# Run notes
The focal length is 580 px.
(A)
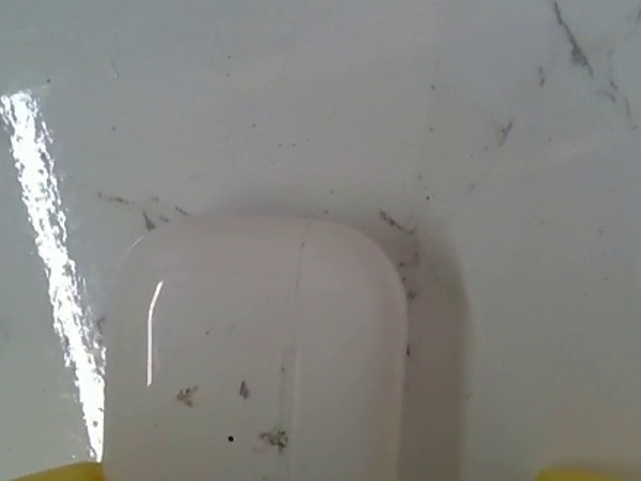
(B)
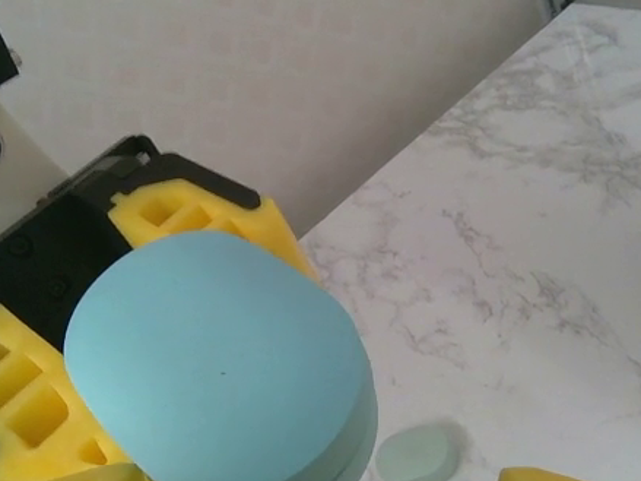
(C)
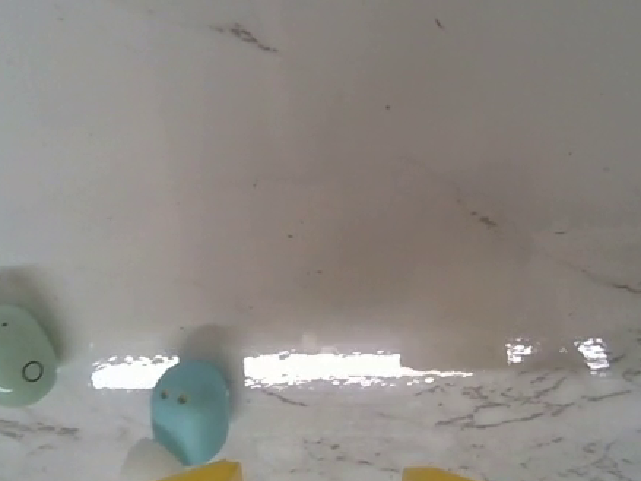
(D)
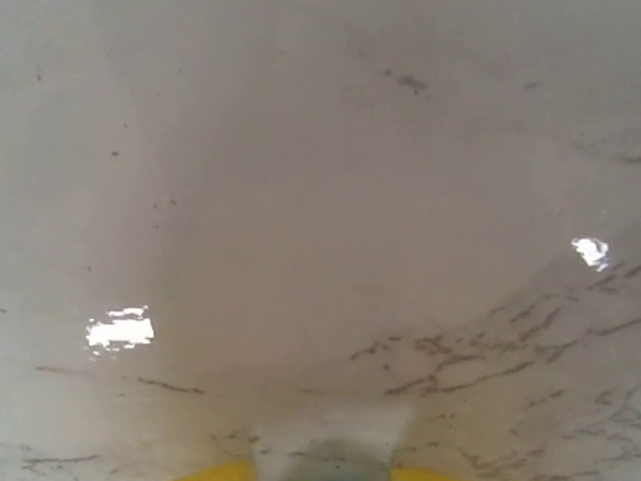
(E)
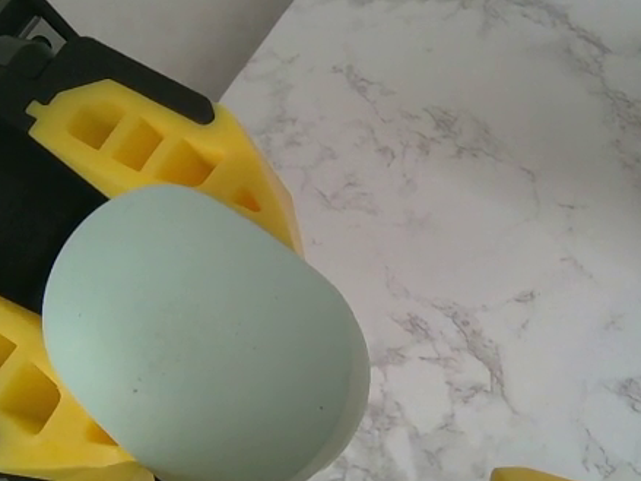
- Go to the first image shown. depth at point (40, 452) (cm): 10.2
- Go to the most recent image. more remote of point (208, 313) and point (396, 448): point (396, 448)
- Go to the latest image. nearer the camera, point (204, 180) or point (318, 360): point (318, 360)
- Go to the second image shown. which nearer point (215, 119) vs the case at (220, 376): case at (220, 376)
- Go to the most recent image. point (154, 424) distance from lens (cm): 8.6
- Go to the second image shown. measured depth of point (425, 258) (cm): 58.4
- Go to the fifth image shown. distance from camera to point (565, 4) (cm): 47.7
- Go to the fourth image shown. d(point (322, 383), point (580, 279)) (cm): 3.7
